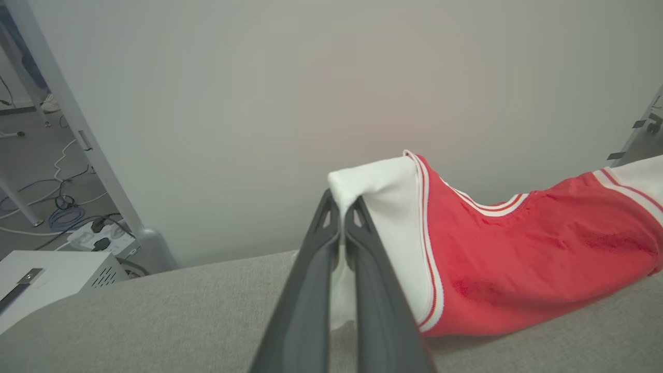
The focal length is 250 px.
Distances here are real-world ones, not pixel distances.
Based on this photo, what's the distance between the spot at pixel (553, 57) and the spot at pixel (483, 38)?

Around 16.3 cm.

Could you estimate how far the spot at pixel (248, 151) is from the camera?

I'd estimate 43.9 cm.

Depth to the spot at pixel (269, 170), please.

Roughly 46.5 cm.

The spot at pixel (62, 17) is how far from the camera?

Roughly 29.6 cm from the viewpoint.

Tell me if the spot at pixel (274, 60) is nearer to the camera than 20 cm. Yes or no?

no

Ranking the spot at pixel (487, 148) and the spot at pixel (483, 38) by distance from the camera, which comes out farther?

The spot at pixel (487, 148) is further.

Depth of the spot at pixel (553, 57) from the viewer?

The spot at pixel (553, 57) sits about 44.1 cm away.

